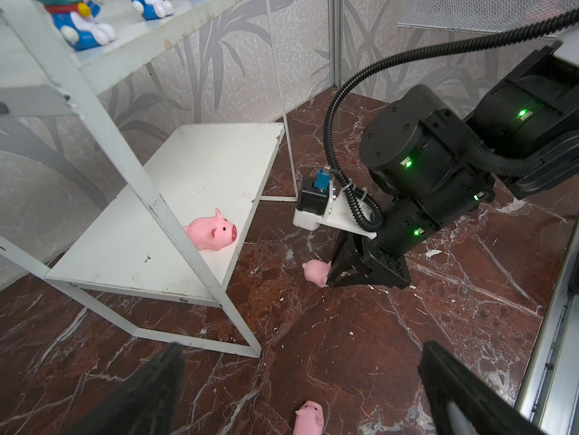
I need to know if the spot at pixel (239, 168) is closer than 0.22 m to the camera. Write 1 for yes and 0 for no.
0
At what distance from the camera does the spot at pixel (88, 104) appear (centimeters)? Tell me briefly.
The spot at pixel (88, 104) is at a depth of 10.5 cm.
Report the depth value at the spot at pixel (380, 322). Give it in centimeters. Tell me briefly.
The spot at pixel (380, 322) sits 34.1 cm from the camera.
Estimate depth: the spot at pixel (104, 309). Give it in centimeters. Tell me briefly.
From where the picture was taken, the spot at pixel (104, 309) is about 33.9 cm away.
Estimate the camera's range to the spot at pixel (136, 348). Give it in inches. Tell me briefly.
The depth of the spot at pixel (136, 348) is 14.8 in.
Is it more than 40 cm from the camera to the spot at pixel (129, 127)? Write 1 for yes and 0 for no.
1
